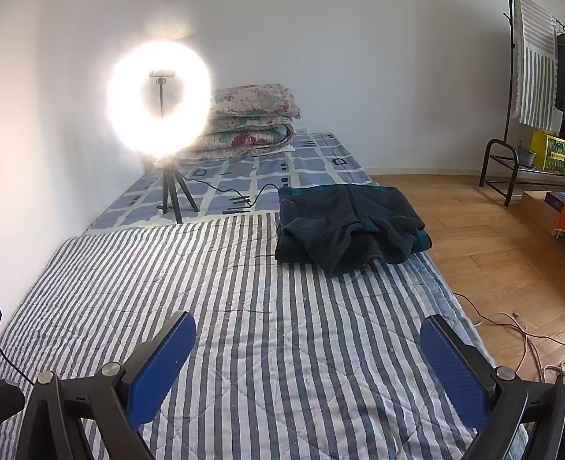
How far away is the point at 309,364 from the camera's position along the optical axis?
343 mm

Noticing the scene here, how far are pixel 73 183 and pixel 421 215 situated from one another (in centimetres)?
153.7

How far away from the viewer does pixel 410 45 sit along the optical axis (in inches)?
53.51

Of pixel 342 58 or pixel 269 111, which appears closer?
pixel 269 111

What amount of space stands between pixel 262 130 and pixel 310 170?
0.35m

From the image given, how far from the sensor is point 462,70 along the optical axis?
4.583 ft

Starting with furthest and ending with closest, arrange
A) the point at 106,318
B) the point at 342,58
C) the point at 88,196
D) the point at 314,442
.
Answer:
the point at 342,58, the point at 88,196, the point at 106,318, the point at 314,442

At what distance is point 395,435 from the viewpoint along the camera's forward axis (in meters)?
0.23

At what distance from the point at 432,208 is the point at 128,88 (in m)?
1.49

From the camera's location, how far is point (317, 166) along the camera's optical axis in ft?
3.54

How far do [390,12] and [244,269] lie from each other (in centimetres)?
180.1

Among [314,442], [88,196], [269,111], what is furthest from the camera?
[269,111]

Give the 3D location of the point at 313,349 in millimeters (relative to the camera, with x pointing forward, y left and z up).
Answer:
(364, -42, -171)

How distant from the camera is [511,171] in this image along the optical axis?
162.7 cm

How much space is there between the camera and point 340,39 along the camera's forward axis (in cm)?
136.9

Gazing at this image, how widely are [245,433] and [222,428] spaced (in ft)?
0.10

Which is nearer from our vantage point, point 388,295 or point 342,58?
point 388,295

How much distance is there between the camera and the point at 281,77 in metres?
1.50

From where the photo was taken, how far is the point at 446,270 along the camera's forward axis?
35.91 inches

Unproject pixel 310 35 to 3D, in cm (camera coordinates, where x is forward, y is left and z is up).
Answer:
(135.5, -14.4, 119.0)

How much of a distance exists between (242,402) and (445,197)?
5.290 feet

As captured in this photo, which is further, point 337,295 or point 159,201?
point 159,201

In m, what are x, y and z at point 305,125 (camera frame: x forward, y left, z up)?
(1.663, -0.141, 0.673)
